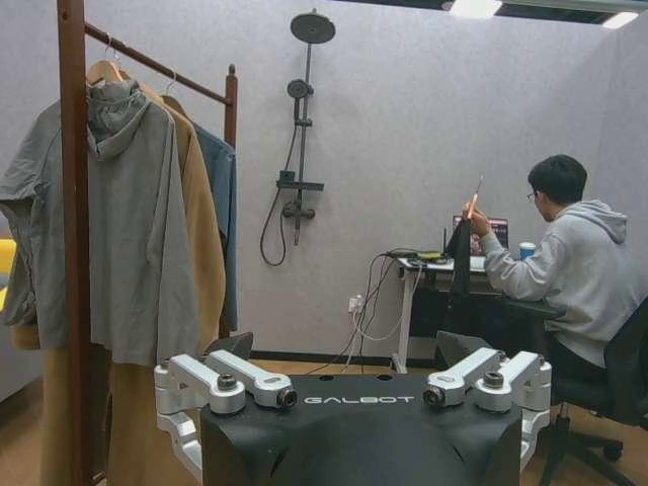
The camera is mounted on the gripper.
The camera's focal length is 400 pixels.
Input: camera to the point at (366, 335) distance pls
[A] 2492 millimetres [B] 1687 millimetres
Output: A
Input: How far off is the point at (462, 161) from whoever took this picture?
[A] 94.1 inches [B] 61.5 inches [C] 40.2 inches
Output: A
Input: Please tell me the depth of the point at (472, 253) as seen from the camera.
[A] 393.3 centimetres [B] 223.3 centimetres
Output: B
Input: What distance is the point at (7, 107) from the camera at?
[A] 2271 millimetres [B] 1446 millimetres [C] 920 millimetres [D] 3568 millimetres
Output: A
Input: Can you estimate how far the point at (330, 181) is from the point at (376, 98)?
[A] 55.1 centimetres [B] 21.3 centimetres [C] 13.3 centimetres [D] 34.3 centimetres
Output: A
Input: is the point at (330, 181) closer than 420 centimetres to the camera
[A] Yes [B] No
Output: A
